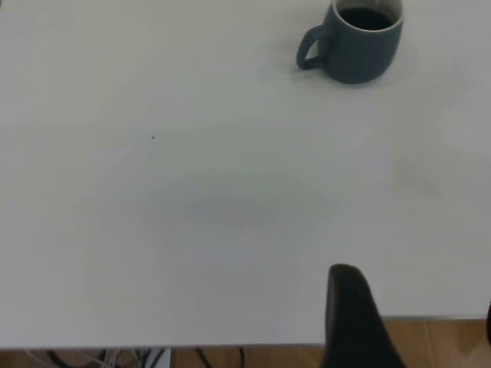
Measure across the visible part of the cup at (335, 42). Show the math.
Physical size ≈ 11.4 cm
Edges: (301, 42), (399, 42)
Apparent size = 399 − 301 = 98 px
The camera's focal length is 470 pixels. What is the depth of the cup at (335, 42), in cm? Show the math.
Depth = focal length × physical size / apparent size = 470 × 11.4 / 98 = 54.7 cm
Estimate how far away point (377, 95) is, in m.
0.58
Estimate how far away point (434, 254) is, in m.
0.50
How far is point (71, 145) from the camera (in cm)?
54.6
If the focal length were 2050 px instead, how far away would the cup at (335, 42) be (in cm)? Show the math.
Depth = focal length × physical size / apparent size = 2050 × 11.4 / 98 = 238.5 cm
